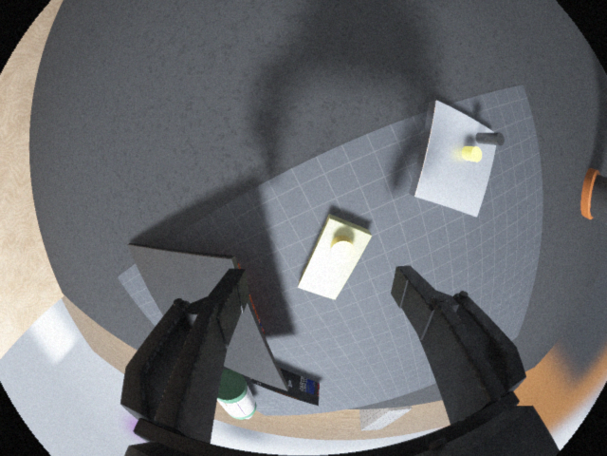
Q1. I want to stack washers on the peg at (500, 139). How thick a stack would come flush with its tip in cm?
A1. 2.7

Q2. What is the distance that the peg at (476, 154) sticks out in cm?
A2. 1.4

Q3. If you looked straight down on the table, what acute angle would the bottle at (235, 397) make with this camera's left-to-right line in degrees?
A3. 90

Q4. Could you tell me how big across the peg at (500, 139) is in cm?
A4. 1.0

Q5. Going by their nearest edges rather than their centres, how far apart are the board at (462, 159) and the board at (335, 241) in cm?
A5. 4.6

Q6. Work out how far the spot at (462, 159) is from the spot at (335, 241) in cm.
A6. 12.7

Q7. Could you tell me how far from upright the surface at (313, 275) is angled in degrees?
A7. 90

